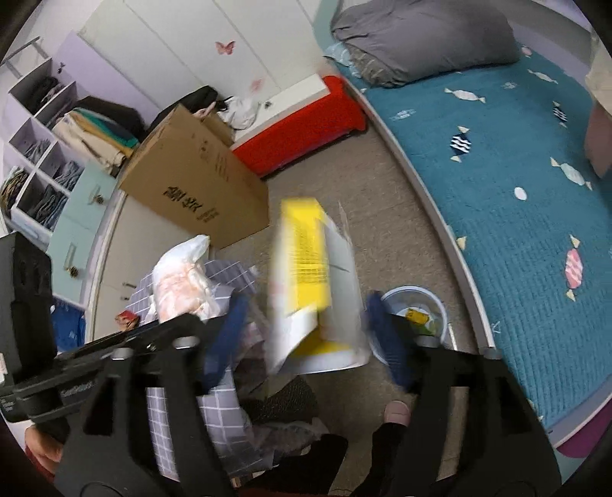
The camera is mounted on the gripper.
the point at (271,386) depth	55.7 centimetres
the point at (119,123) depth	97.1 centimetres
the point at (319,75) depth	131.2 centimetres
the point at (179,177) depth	99.2 centimetres
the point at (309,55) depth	118.0 centimetres
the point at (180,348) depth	6.9 centimetres
